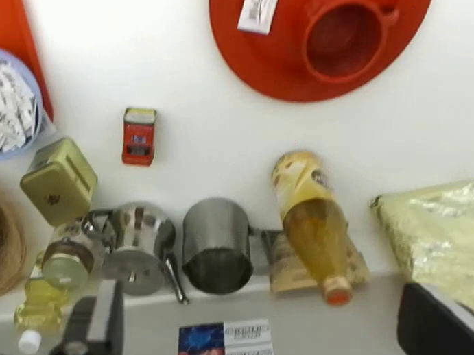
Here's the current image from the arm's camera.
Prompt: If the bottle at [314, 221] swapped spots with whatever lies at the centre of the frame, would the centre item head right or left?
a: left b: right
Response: b

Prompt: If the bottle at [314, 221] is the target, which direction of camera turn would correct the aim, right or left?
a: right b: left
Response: a

